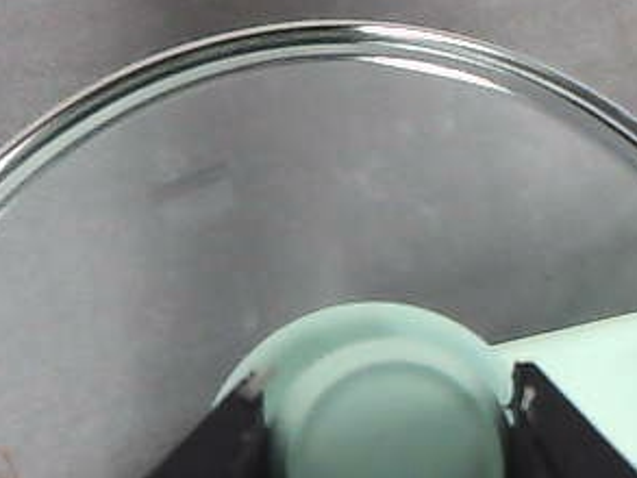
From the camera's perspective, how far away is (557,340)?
0.222m

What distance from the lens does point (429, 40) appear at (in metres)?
0.169

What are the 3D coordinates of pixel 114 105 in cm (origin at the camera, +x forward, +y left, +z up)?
(16.7, 3.4, 2.2)

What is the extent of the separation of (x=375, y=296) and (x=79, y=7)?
26.9cm

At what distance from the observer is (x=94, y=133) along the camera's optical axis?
6.61 inches

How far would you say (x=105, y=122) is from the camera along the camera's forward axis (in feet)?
0.550

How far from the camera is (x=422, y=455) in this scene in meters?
0.107

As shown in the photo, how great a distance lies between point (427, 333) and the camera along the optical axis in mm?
115

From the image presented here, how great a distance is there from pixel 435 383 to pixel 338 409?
11mm

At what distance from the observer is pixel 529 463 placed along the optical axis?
10.2cm

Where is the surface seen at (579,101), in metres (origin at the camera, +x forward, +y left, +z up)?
(0.171, -0.046, 0.024)

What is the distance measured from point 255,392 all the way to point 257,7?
0.334 m

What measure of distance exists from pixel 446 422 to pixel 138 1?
0.355m

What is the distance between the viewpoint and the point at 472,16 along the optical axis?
43.0 centimetres

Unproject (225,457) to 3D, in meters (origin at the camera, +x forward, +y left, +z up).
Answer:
(0.101, 0.009, -0.022)

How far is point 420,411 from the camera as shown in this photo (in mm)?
108
